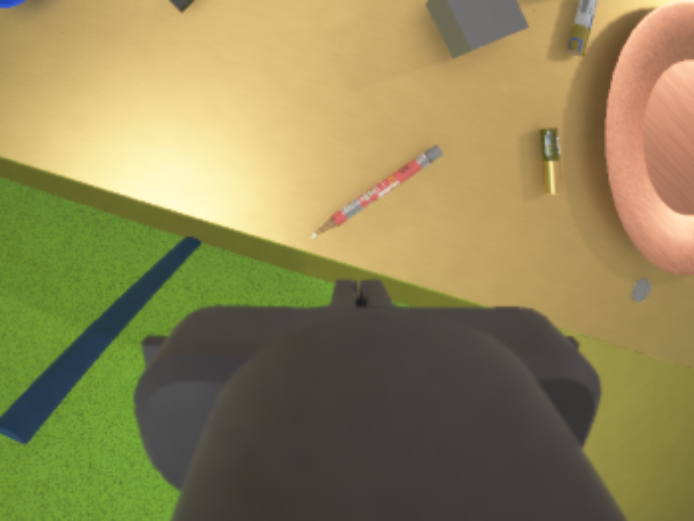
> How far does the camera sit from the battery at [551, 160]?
about 12.3 inches
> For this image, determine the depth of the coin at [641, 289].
about 14.3 inches
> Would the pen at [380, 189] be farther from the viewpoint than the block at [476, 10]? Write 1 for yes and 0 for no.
1
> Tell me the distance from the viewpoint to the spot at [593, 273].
about 14.1 inches
